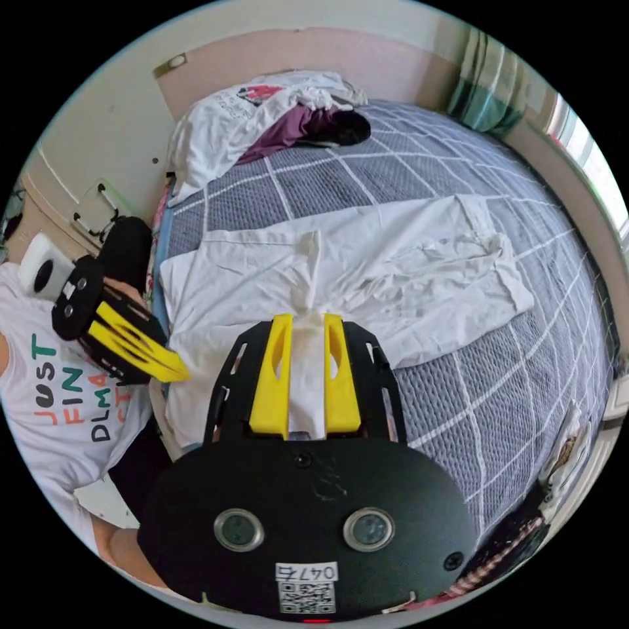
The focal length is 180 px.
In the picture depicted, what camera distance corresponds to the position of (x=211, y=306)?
0.212 metres

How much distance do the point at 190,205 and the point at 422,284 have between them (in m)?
0.444

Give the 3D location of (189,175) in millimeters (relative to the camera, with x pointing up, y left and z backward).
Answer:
(311, 277, -267)

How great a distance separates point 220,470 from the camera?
39 mm

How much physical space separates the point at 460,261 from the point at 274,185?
13.35 inches

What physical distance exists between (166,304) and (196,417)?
163 mm

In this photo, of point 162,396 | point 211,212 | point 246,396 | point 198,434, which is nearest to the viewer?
point 246,396

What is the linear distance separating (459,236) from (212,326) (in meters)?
0.385

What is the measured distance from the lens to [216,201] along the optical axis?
284 mm

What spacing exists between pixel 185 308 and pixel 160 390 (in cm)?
14.3

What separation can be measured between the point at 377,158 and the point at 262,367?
46.4 cm

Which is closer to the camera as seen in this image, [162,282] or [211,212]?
[162,282]

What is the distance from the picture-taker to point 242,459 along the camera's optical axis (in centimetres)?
4.3

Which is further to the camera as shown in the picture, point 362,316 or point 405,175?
point 405,175

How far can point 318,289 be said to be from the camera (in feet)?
0.702

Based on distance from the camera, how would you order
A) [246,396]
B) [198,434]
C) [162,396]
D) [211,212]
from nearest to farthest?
1. [246,396]
2. [198,434]
3. [162,396]
4. [211,212]

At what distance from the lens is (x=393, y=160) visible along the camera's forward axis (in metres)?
0.300

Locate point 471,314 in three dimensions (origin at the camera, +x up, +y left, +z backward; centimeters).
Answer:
(0.6, -22.4, -21.1)

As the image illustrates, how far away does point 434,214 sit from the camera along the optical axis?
0.232 metres

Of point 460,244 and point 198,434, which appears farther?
point 460,244

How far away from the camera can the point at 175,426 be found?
0.178 metres

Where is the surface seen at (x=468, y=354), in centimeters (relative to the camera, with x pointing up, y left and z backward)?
(-5.0, -21.1, -20.1)

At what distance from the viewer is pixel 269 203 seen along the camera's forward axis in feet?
0.881
